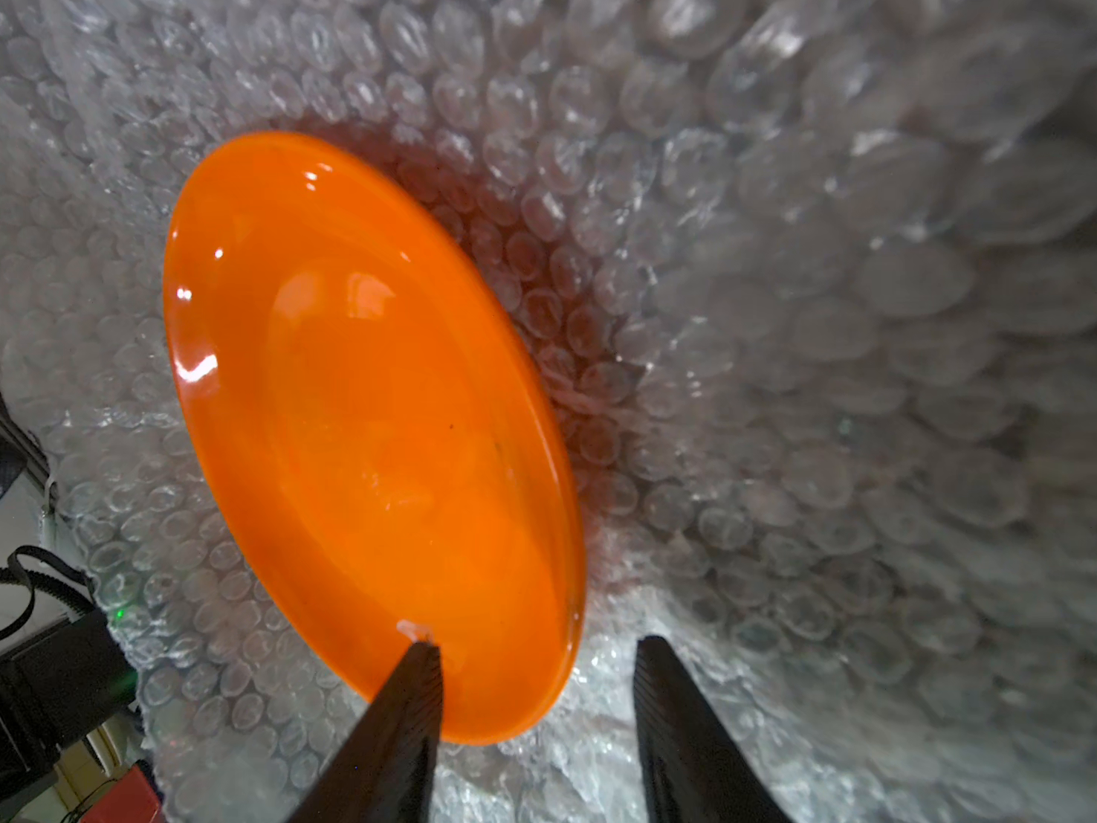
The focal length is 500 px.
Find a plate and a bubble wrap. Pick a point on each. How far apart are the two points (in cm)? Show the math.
Plate: at (365, 432), depth: about 13.6 cm
Bubble wrap: at (829, 247), depth: about 6.8 cm
Difference across the image: about 9.1 cm
Depth difference = 13.6 - 6.8 = 6.8 cm
Distance = sqrt(difference across the image^2 + depth difference^2) = sqrt(9.1^2 + 6.8^2) = 11.4 cm
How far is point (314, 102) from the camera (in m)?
0.095
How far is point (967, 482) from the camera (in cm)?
7.0
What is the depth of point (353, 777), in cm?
6.3
